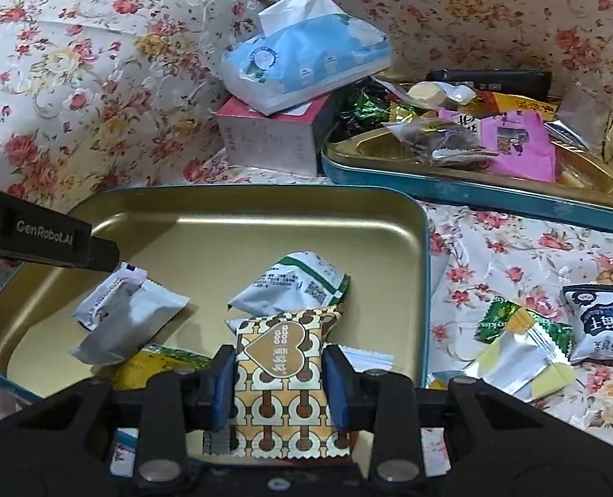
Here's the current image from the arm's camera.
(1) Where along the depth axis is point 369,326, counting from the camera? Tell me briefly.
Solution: Close to 23.9 cm.
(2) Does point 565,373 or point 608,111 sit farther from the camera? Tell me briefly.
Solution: That would be point 608,111.
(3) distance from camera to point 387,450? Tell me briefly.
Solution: About 6.1 cm.
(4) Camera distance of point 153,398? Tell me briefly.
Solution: Close to 7.5 cm.
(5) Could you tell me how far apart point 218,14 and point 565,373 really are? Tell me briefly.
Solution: It comes to 43.5 cm.
